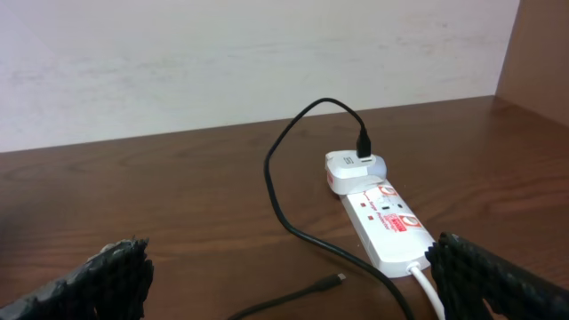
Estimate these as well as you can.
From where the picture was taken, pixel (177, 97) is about 577 mm away.
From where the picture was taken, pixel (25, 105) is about 546 mm away.
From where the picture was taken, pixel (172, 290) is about 283 mm away.
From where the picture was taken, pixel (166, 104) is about 581 mm away.
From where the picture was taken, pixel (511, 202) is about 354 mm away.
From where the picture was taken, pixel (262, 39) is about 545 mm away.
